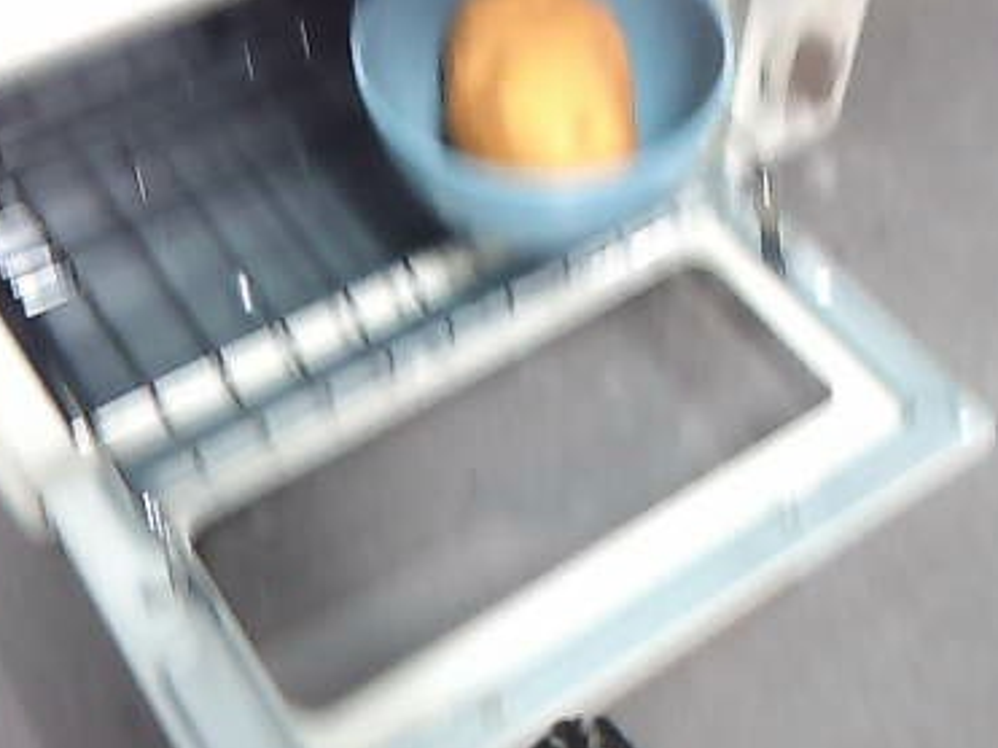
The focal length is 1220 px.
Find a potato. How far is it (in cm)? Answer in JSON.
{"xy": [539, 63], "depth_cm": 40.0}
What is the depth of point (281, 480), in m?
0.466
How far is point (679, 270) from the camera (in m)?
0.519
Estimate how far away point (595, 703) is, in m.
0.424
